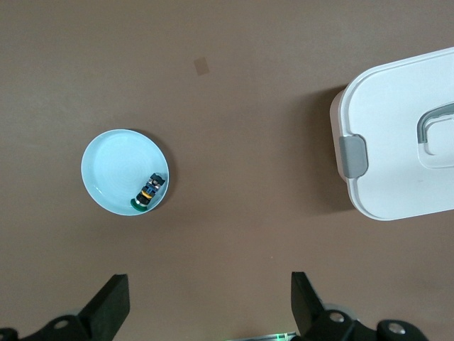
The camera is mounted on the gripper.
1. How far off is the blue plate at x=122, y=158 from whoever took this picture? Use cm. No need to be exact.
58
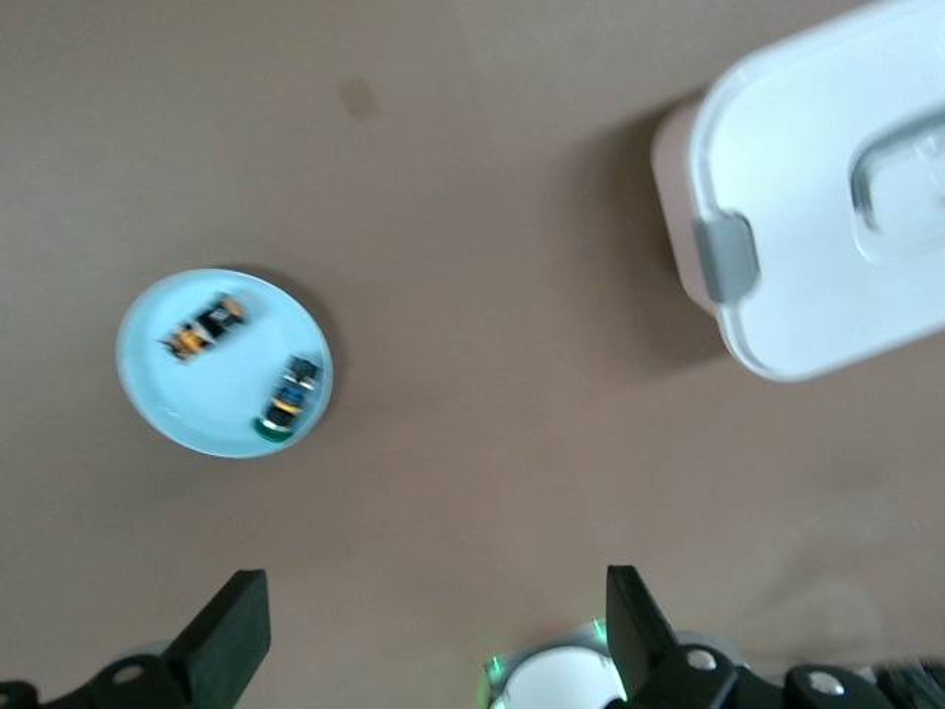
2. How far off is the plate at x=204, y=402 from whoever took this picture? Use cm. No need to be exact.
56
